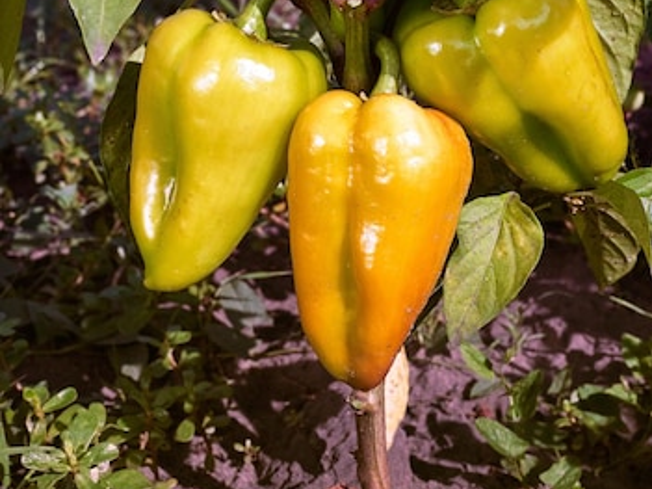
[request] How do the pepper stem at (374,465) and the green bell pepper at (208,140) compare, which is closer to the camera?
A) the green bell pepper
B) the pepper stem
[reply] A) the green bell pepper
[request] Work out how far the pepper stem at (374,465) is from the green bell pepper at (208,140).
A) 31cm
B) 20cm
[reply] B) 20cm
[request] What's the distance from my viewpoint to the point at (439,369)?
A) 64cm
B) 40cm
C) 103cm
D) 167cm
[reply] C) 103cm
